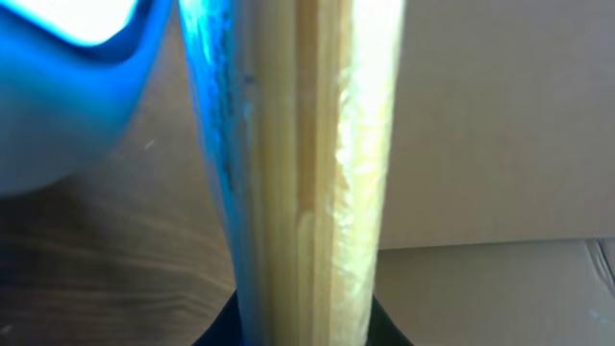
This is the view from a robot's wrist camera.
The depth of the spot at (574,201) is 18.5 inches.
Depth-wise, of the spot at (323,262) and the spot at (83,117), the nearer is the spot at (323,262).
The image puts the spot at (26,245) at a depth of 4.2 inches.
The camera is separated from the spot at (105,61) by 5.8 inches.
